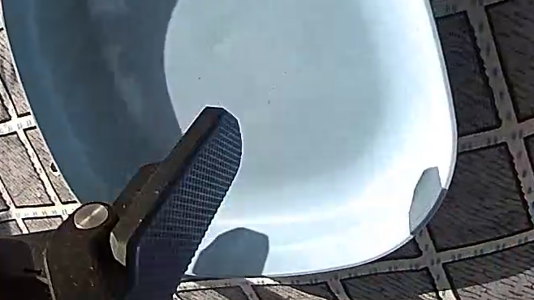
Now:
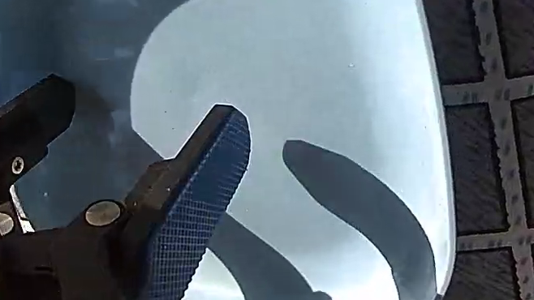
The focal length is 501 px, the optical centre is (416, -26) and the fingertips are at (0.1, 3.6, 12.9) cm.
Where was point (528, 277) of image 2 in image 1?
[526, 171]
